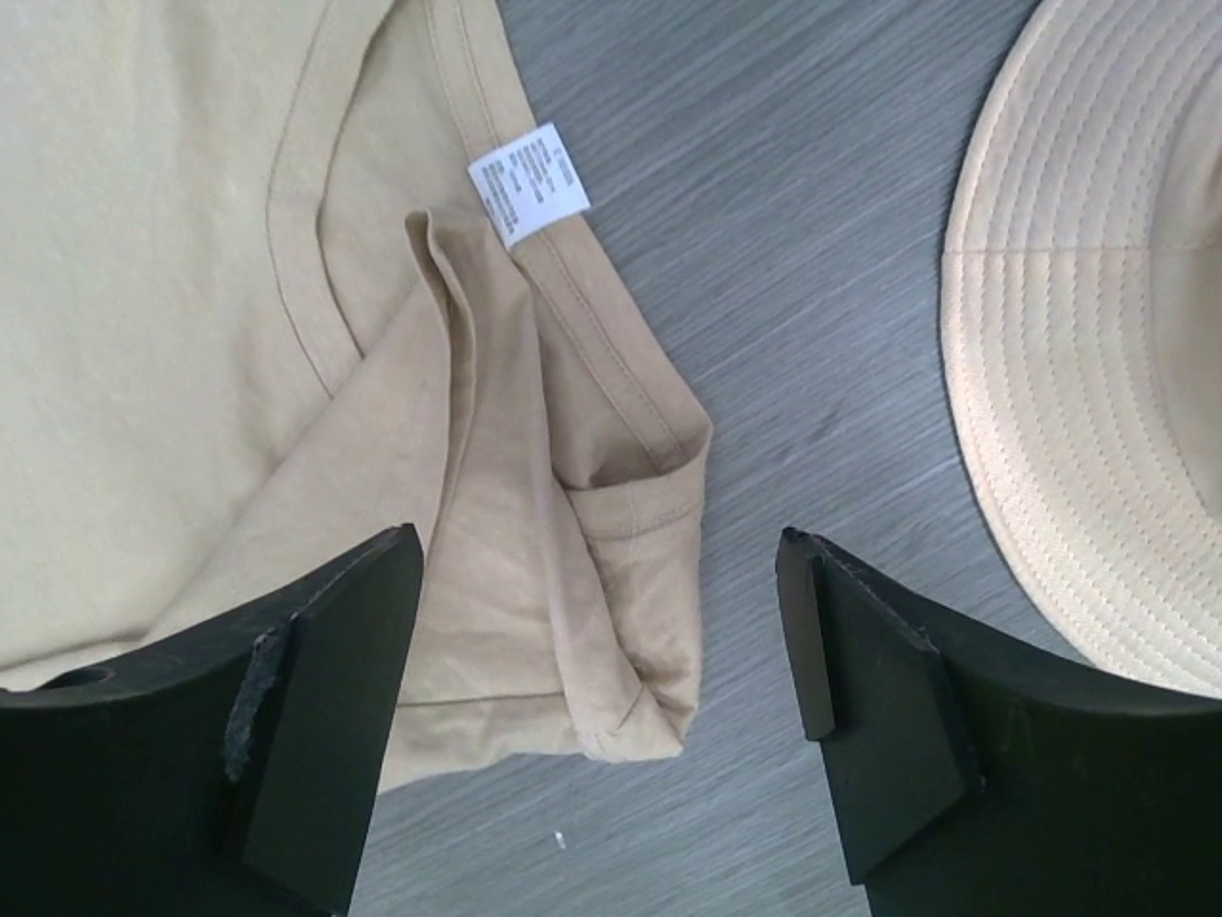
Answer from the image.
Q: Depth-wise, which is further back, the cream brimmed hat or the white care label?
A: The white care label.
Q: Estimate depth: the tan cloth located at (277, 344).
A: 25.5 centimeters.
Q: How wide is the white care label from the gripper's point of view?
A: 3.1 centimeters.
